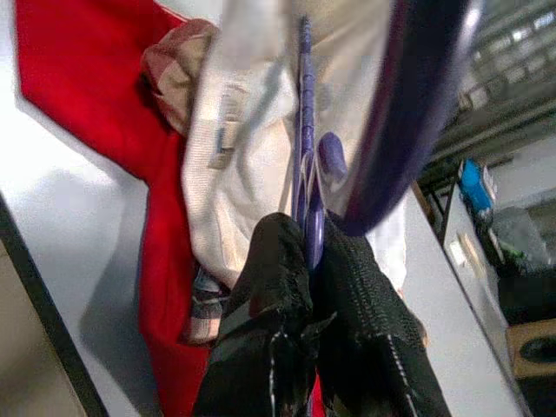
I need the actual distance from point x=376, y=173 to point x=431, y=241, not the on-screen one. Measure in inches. 28 inches
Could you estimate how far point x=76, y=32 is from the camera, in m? 0.20 metres
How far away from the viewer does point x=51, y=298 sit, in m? 0.15 metres
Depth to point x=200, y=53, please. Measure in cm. 20 centimetres
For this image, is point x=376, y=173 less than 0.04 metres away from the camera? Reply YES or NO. NO
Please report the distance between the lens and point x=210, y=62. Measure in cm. 20 centimetres
